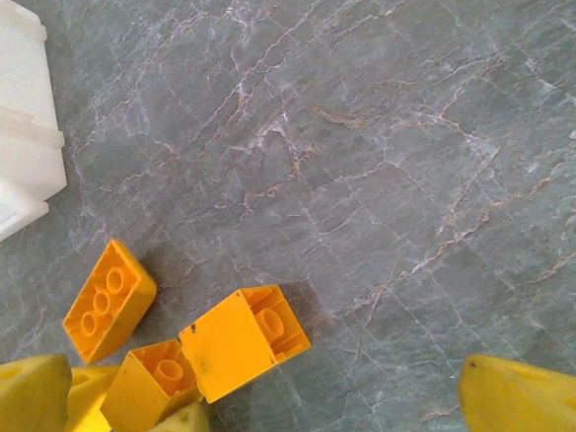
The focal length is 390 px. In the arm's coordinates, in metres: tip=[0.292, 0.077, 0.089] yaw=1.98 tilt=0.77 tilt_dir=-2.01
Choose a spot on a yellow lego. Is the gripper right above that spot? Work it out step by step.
Yellow lego: pixel (118, 291)
Where the gripper would land: (365, 330)
Error right in the picture: about -0.121 m
Error up in the picture: about 0.013 m
Picture right, in the arm's axes = (cos(yaw), sin(yaw)) = (cos(1.98), sin(1.98)) = (-0.398, 0.917)
Picture up, in the arm's axes = (-sin(yaw), cos(yaw)) = (-0.917, -0.398)
Move = error right * picture right + error up * picture up = -0.121 * (-0.398, 0.917) + 0.013 * (-0.917, -0.398) = (0.036, -0.116) m
Target = tip + move = (0.292, 0.077) + (0.036, -0.116) = (0.328, -0.039) m
Length of the move = sqrt(0.036^2 + (-0.116)^2) = 0.121 m
Lined up (within 0.02 m)? 0.121 >= 0.02, so no
